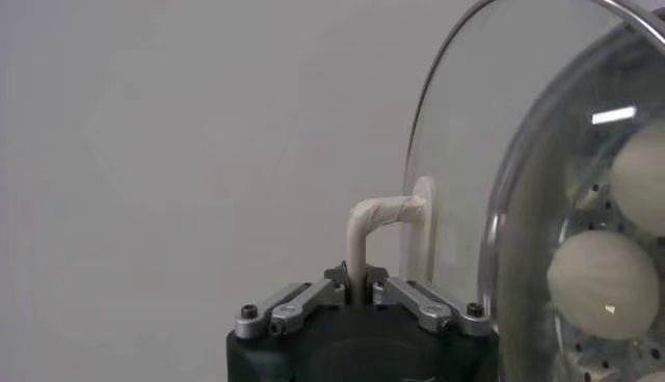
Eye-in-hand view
At what distance from the camera does point (560, 252) appear (inches)? No need to be exact. Reply in plain English.

The distance from the camera to point (560, 252) comes out to 10 in.

What is the distance between the plain white wall near (186, 135) and point (32, 30), measured point to point (inches)? No need to be exact. Reply in plain English.

The direct distance between the plain white wall near (186, 135) and point (32, 30) works out to 11 in.

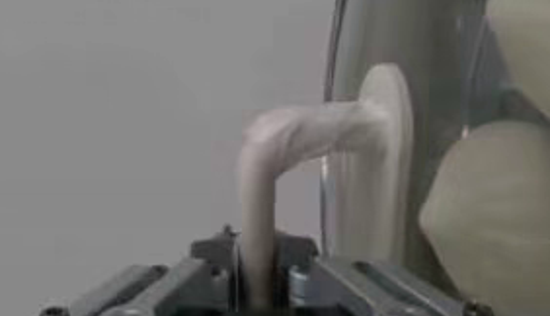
At what distance from the camera does point (238, 38) appear (inches)? No need to be exact. Reply in plain English.

The distance from the camera to point (238, 38) comes out to 19 in.

What is the distance between point (238, 38) and point (313, 41), measured point to point (inches)? No need to be exact. Reply in plain English.

The direct distance between point (238, 38) and point (313, 41) works out to 2 in.

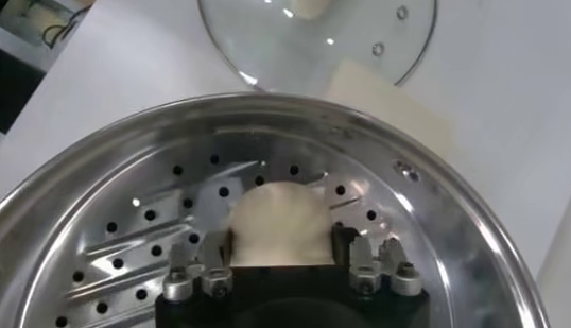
At what distance from the camera does the perforated tray near (144, 238) appear (inches)? No need to be exact. Reply in plain English.

The distance from the camera to the perforated tray near (144, 238) comes out to 9 in.

What is the distance between point (405, 78) and the perforated tray near (144, 238), measured point to point (inches)? No need to be exact. Reply in plain English.

The direct distance between point (405, 78) and the perforated tray near (144, 238) works out to 13 in.

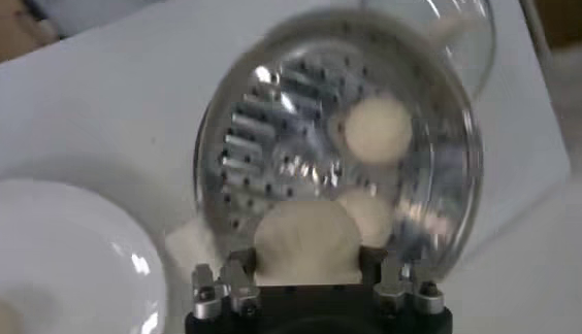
At what distance from the camera does the steamer near (338, 162) appear (inches)? No need to be exact. Reply in plain English.

The distance from the camera to the steamer near (338, 162) comes out to 15 in.

What is the distance between the steamer near (338, 162) and point (222, 173), measured point to point (inches)? No need to be exact. Reply in plain English.

The direct distance between the steamer near (338, 162) and point (222, 173) works out to 5 in.

